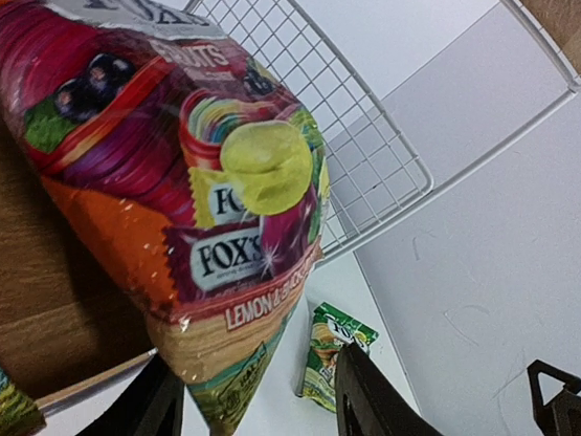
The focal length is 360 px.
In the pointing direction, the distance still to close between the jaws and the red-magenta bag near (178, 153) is 1.3 cm.
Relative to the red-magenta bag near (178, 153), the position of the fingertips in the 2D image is lower.
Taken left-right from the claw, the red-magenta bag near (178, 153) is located 1.8 cm to the left.
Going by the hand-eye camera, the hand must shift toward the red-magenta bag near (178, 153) up.
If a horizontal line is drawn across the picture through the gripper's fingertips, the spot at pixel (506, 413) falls below it.
